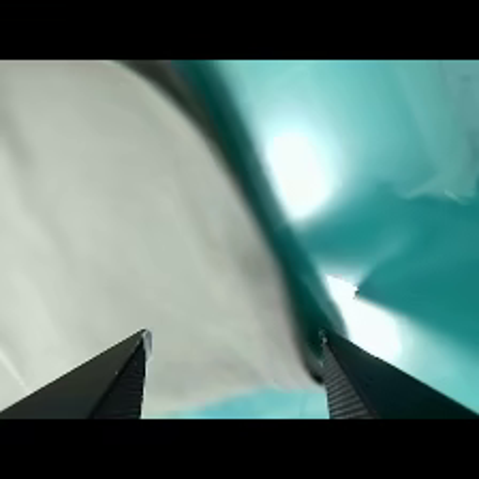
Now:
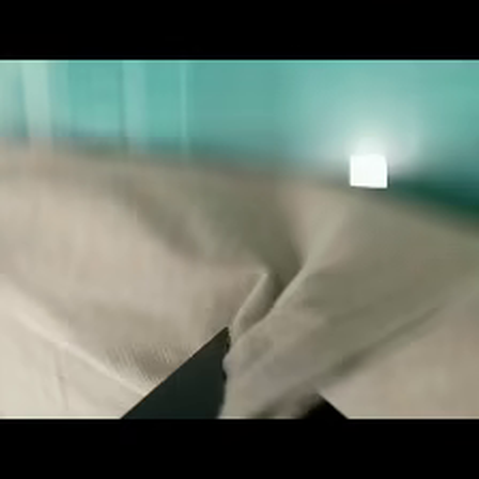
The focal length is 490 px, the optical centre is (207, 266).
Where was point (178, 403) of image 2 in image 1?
on the gripper
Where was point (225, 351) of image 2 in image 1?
on the gripper
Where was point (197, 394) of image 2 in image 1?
on the gripper
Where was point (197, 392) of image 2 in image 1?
on the gripper
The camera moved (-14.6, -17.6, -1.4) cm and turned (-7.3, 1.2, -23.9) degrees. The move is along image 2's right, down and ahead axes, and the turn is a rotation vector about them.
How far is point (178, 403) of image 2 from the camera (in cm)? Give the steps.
Match in image 1: it moves with the camera, so can't triangulate
Estimated depth ~ 11.1 cm
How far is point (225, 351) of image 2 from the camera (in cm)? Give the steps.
Match in image 1: it moves with the camera, so can't triangulate
Estimated depth ~ 14.5 cm
